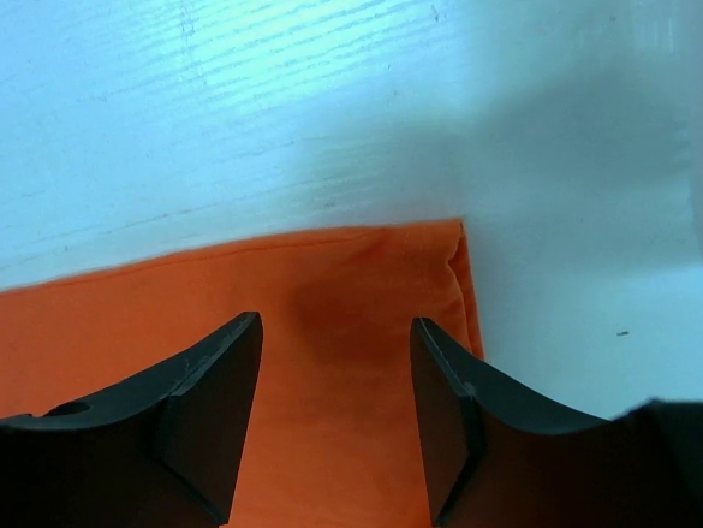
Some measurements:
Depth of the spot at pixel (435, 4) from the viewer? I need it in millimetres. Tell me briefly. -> In camera coordinates, the spot at pixel (435, 4) has a depth of 143 millimetres.
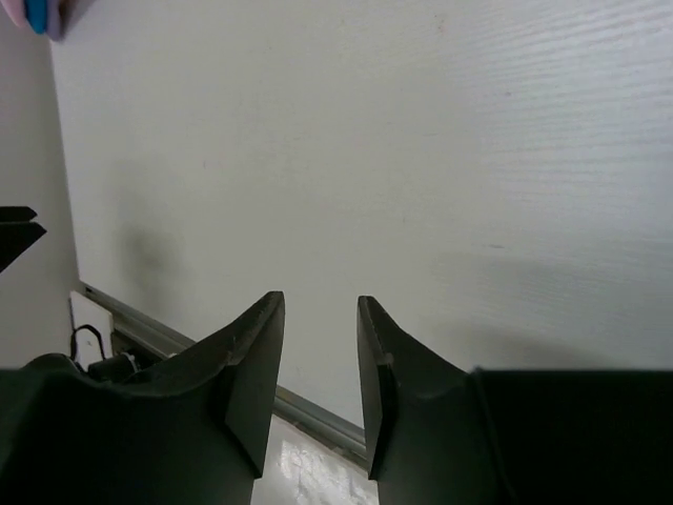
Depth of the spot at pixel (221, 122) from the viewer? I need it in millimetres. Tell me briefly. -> In camera coordinates, the spot at pixel (221, 122) has a depth of 384 millimetres.
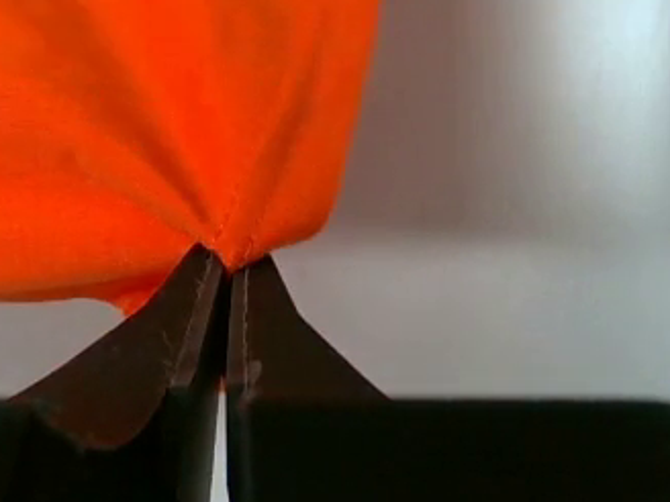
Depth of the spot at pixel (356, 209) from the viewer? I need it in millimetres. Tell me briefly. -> In camera coordinates, the spot at pixel (356, 209) has a depth of 412 millimetres.
